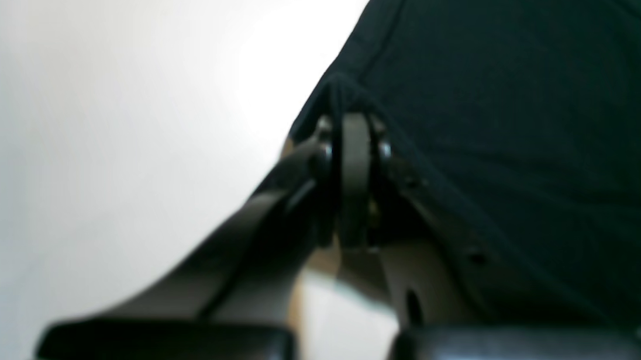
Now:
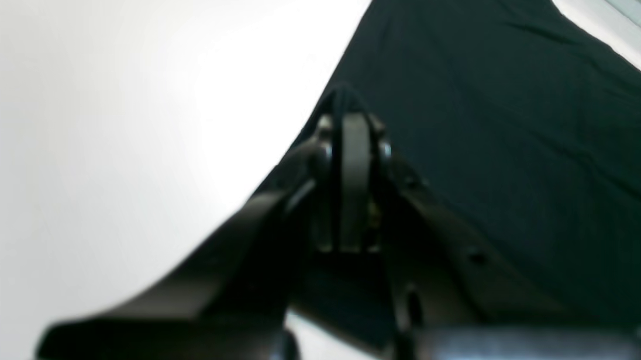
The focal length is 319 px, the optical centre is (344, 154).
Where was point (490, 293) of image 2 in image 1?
on the gripper
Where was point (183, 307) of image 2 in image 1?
on the gripper
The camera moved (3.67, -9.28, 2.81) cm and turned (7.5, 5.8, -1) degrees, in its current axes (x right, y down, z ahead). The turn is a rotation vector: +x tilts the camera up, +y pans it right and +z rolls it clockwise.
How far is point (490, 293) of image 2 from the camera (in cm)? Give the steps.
In image 1: it moves with the camera, so can't triangulate
Depth by eye ≈ 5.3 cm
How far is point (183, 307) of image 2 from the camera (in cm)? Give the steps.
In image 1: it moves with the camera, so can't triangulate
Depth by eye ≈ 4.8 cm
